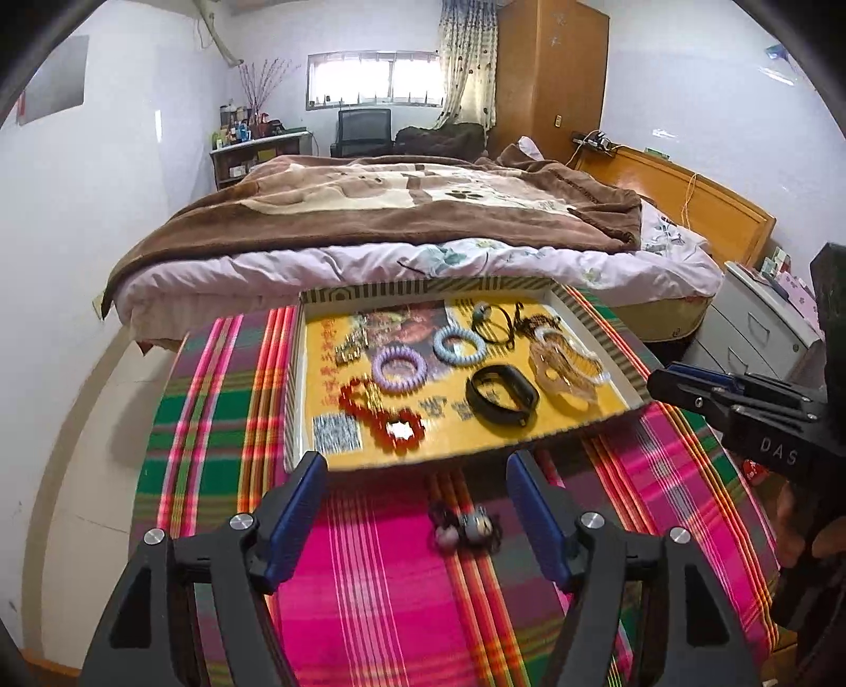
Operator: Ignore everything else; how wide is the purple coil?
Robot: Roughly 0.050 meters
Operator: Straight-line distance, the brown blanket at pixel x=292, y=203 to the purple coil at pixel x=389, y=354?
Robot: Roughly 0.751 meters
